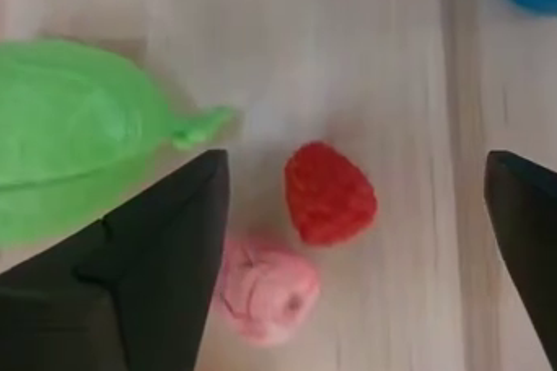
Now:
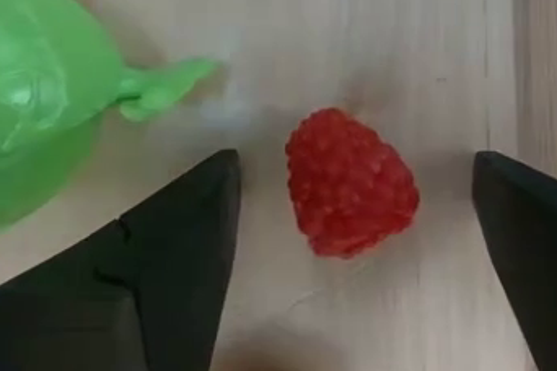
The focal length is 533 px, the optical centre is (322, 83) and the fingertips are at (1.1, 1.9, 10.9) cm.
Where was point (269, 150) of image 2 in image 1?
[273, 172]
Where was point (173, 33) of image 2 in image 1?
[202, 87]
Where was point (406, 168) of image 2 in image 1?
[368, 183]
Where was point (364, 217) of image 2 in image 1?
[339, 217]
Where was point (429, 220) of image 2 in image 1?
[389, 221]
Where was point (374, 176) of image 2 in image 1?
[345, 186]
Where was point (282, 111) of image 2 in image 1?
[282, 143]
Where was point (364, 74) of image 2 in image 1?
[338, 116]
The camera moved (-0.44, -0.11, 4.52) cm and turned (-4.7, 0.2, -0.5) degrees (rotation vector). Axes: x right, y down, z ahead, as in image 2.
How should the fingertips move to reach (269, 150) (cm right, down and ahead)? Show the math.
In image 1: (273, 172)
Lens distortion: small
Without the rotation = (273, 172) rotated by (4.7, -0.2, 0.5) degrees = (271, 127)
Disparity in y = 127 − 150 = -23 px
Pixels from centre = 127 − 83 = 44 px
Depth = (focal length × move down − pixels from centre × move ahead) / disparity = (533 × (-0.11) − 44 × 4.52) / (-23) = (-58.63 − 198.88) / (-23) = -257.51 / (-23) = 11.2 cm
Right of the camera = (x − centre x) × depth / focal length = (269 − 322) × 11.2 / 533 = -1.1 cm
Down from the camera = (y − centre y) × depth / focal length = (150 − 83) × 11.2 / 533 = 1.4 cm
From the fingertips = (right, down, depth) − fingertips = (-1.1, 1.4, 11.2) − (1.1, 1.9, 10.9) = (-2.2, -0.5, 0.3) cm
If I closed now, would that point be between the fingertips? maybe
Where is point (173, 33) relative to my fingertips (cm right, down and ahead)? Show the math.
In image 1: (202, 87)
Lens distortion: small
Without the rotation = (202, 87) rotated by (4.7, -0.2, 0.5) degrees = (200, 42)
Disparity in x = 200 − 173 = 27 px
Pixels from centre = 200 − 322 = -122 px
Depth = (focal length × move right − pixels from centre × move ahead) / disparity = (533 × (-0.44) − (-122) × 4.52) / 27 = (-234.52 − (-551.44)) / 27 = 316.92 / 27 = 11.7 cm
Right of the camera = (x − centre x) × depth / focal length = (173 − 322) × 11.7 / 533 = -3.3 cm
Down from the camera = (y − centre y) × depth / focal length = (33 − 83) × 11.7 / 533 = -1.1 cm
From the fingertips = (right, down, depth) − fingertips = (-3.3, -1.1, 11.7) − (1.1, 1.9, 10.9) = (-4.4, -3.0, 0.8) cm
If I closed now, would that point be between the fingertips? no
